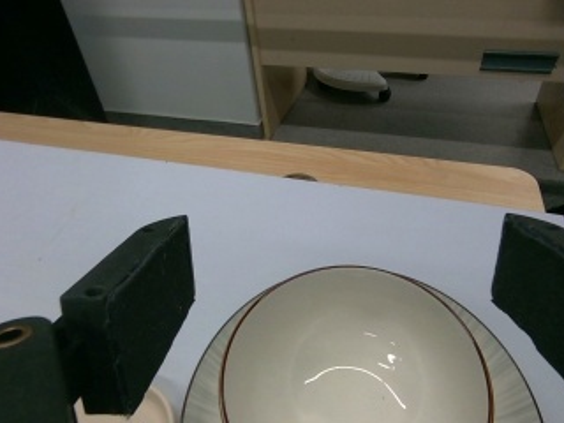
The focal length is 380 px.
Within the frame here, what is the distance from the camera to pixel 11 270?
33.4 cm

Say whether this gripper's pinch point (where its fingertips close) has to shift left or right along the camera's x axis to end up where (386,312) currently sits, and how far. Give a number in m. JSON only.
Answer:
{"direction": "right", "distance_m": 0.041}

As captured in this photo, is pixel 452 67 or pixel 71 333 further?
pixel 452 67

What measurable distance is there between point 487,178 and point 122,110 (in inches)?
65.06

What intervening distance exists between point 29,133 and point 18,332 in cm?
60.9

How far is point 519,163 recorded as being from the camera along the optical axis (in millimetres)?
1321

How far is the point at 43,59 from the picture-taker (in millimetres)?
1338

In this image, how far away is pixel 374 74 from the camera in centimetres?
174.3

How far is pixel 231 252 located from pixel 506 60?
1.206 m

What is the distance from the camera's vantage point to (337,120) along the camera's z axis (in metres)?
1.666

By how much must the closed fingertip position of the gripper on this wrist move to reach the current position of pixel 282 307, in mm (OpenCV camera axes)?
(-16, 44, 91)

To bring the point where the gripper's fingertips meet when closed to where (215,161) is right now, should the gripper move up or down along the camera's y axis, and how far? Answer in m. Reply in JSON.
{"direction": "up", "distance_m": 0.067}

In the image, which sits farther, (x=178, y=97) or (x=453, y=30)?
(x=178, y=97)

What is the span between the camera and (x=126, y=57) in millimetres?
1534

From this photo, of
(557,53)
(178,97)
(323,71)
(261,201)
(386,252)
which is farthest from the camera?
(323,71)

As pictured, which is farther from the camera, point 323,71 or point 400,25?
point 323,71

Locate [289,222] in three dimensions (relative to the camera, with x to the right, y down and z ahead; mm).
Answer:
(8, 10, 343)

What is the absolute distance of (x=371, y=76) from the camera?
5.725 feet

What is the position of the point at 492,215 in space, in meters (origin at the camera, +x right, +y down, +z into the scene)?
(0.185, 0.004, 0.323)

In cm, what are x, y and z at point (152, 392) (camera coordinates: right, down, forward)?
(-7.5, 10.6, 22.9)

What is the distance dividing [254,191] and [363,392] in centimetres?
22.4

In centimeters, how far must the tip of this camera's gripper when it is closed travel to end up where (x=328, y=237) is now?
21.4

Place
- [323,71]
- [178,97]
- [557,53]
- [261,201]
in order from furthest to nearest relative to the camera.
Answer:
[323,71], [178,97], [557,53], [261,201]

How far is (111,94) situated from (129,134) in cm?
130.1

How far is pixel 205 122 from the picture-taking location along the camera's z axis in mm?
1635

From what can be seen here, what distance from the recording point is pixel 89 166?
0.449 m
